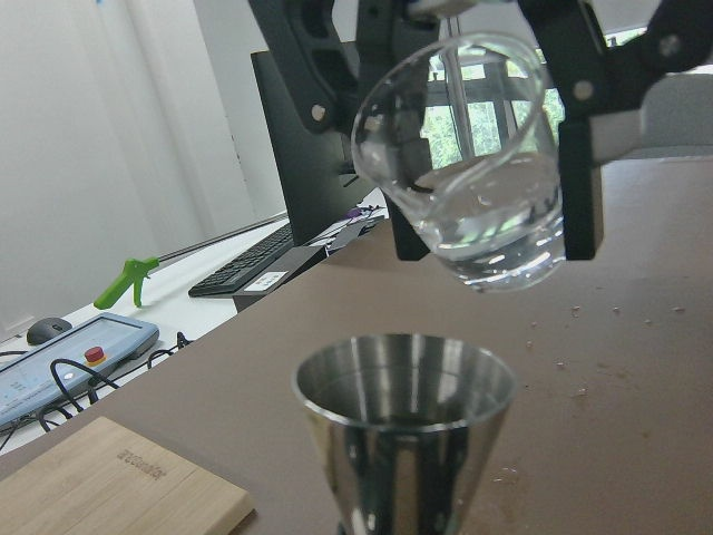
Q1. Can you confirm whether the cup is wider than 10 centimeters?
[a] No [b] Yes
A1. [a] No

Q2. Determine whether the jigger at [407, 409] is down or up from the cup in the image.
[a] up [b] down
A2. [b] down

